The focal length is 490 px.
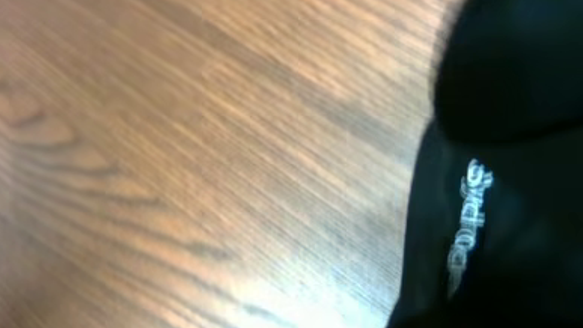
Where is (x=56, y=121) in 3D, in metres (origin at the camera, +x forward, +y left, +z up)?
(0.284, 0.136, 0.025)

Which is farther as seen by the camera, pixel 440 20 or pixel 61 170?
pixel 61 170

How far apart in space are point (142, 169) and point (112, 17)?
0.266 feet

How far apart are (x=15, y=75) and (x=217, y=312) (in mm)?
188

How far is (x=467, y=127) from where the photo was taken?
173mm

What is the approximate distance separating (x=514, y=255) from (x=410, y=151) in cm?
5.6

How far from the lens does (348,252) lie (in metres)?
0.213

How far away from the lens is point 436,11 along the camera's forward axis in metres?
0.190

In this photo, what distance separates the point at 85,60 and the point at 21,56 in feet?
0.170

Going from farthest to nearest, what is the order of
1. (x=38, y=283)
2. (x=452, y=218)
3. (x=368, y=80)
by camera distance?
(x=38, y=283) → (x=368, y=80) → (x=452, y=218)

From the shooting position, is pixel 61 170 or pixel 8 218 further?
pixel 8 218

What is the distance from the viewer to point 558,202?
16.6 centimetres

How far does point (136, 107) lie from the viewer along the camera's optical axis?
0.846ft

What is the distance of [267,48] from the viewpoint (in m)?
0.223

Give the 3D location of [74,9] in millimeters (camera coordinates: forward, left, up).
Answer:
(271, 118, 84)

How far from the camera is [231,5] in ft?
0.750

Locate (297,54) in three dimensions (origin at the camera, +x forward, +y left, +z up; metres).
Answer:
(0.216, -0.003, 0.047)

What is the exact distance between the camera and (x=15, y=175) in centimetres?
30.3

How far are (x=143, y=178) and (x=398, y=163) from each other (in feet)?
0.444

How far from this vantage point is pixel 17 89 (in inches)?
11.67

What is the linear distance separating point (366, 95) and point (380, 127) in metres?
0.014

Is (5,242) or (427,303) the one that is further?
(5,242)

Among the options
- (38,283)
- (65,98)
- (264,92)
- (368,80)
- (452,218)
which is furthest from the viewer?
(38,283)
